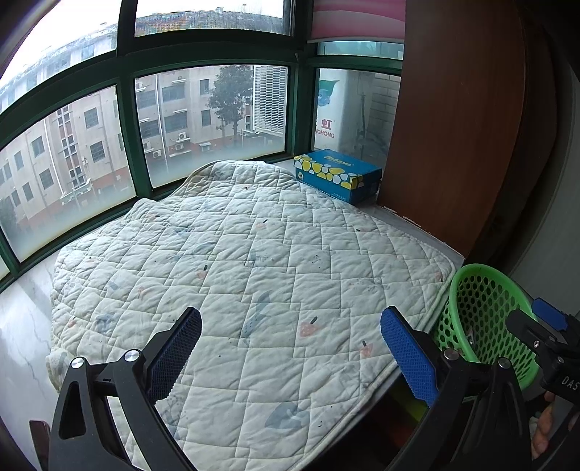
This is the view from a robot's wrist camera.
Camera-wise, the brown wooden panel at column 453, row 127 or the blue tissue box at column 337, row 174, which is closer?
The brown wooden panel.

Measure the straight-line distance from pixel column 239, row 402 to the blue tissue box at column 337, row 174. Roughly is fine. Spell it out.
Five hundred thirty-three millimetres.

How far away from the viewer does pixel column 324, row 276 sit? Roughly is fine. Spell it out.
Three hundred eighty-five millimetres.

Not the pixel distance, the real one: how far is the brown wooden panel at column 453, row 127 from pixel column 324, row 276? Roughly is fine. Spell it out.
Four hundred twenty-seven millimetres.

Tell me the distance from the viewpoint to pixel column 239, row 402. Roughly is fine. Spell it out.
Two hundred nineteen millimetres.

Which one is deeper in the image, pixel column 248, row 295 or pixel column 353, row 394?
Pixel column 248, row 295.

Is pixel column 253, row 167 less than 1000 millimetres from the camera? Yes or no?
Yes.

the depth at pixel column 166, row 211? Roughly is fine. Spell it out.
Five hundred twenty-four millimetres.

